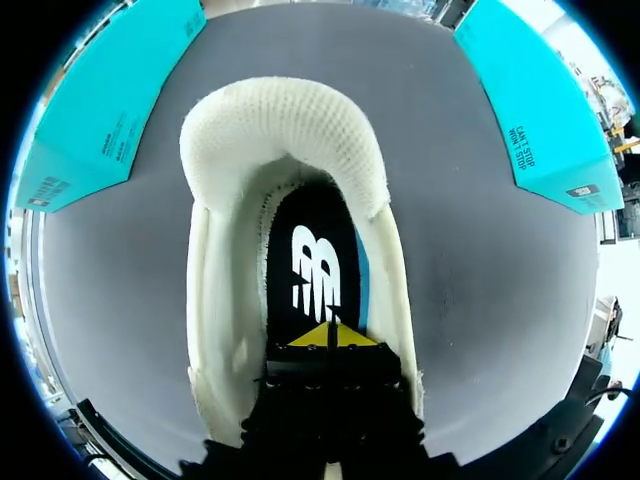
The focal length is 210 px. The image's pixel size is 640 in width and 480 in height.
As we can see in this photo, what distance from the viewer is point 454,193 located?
156 millimetres

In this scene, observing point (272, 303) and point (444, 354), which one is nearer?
point (272, 303)

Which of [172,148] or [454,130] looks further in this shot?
[454,130]

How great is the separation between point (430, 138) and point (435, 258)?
10.6 cm

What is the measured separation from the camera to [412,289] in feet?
0.49

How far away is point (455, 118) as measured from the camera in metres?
0.16

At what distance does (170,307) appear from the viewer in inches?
5.16

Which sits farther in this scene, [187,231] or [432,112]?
[432,112]

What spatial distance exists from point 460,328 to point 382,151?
0.17 m

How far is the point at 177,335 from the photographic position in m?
0.13

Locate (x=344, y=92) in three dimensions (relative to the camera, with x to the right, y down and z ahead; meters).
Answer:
(0.009, -0.136, 0.150)

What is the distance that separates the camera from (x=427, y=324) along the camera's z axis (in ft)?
0.49

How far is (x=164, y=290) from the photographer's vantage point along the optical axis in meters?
0.13

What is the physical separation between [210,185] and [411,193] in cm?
13.7

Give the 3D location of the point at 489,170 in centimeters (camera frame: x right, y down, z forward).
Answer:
(16.0, -7.8, 16.2)

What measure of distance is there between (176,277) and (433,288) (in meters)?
0.21

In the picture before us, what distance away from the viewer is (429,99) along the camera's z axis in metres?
0.16
